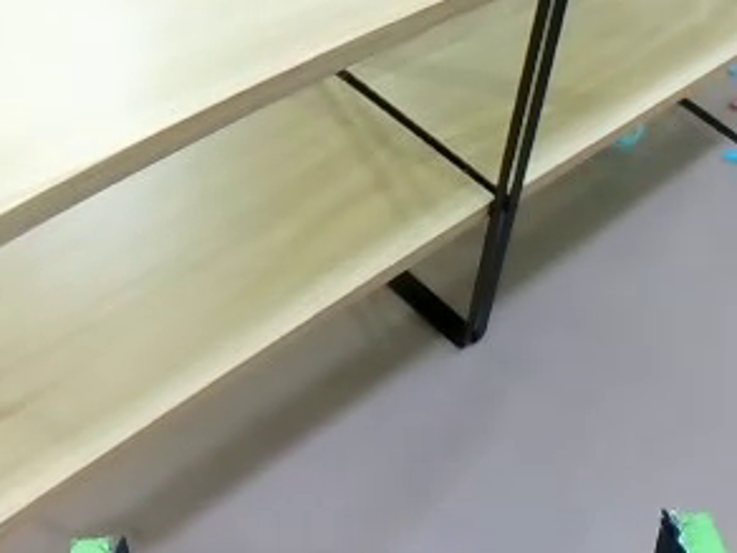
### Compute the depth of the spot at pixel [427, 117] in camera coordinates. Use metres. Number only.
0.632

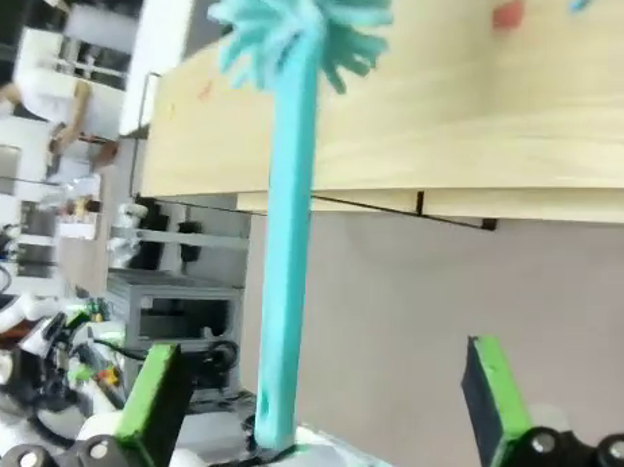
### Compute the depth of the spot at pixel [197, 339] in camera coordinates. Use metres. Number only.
2.324

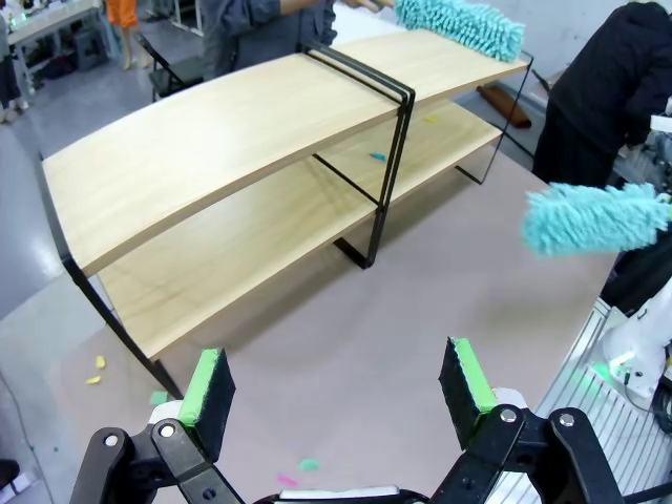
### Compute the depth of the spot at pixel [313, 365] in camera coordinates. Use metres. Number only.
0.582

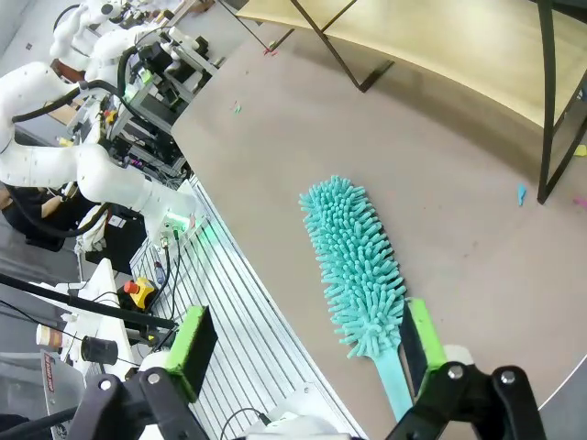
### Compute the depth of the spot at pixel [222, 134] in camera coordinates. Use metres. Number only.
0.844

